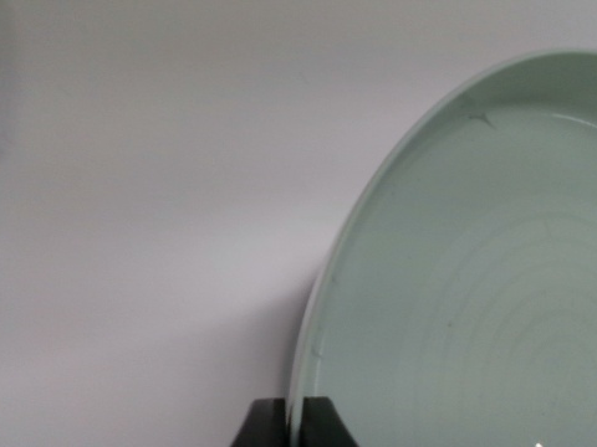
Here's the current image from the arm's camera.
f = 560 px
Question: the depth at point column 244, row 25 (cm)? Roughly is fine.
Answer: 28 cm

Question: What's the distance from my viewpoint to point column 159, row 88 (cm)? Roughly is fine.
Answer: 27 cm

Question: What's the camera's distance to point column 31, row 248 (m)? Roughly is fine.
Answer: 0.25 m

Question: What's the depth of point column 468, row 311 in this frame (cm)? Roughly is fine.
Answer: 15 cm

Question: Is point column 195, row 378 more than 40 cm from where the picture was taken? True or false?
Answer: false

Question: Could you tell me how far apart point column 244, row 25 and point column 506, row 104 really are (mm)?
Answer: 177 mm

